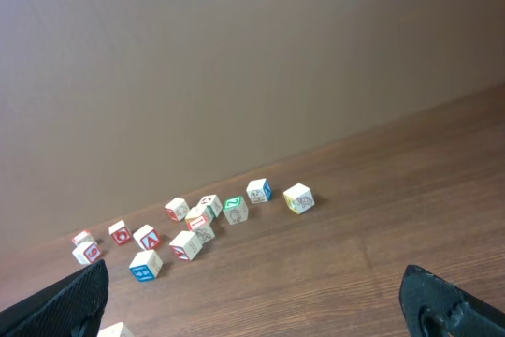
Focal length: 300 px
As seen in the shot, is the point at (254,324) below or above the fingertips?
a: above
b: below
b
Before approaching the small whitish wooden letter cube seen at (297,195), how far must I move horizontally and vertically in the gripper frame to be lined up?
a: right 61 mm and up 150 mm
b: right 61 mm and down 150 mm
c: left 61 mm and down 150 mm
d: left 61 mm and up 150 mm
b
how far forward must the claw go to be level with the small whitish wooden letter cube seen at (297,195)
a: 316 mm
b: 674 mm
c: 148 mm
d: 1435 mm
a
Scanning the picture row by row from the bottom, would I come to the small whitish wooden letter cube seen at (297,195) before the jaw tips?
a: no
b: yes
a
